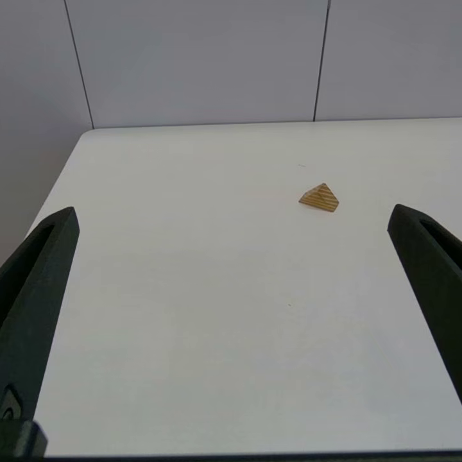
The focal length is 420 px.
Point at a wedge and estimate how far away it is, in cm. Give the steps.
Position in the image: (319, 198)
Edges: (306, 191), (338, 201)
Size in the image = √((338 - 306)² + (201 - 191)²) = 34 px
Real size ≈ 4.3 cm
Depth = focal length · real size / size in the image = 420 · 4.3 / 34 = 53.1 cm
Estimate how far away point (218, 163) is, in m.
0.63
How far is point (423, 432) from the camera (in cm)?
31.6
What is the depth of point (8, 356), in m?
0.07
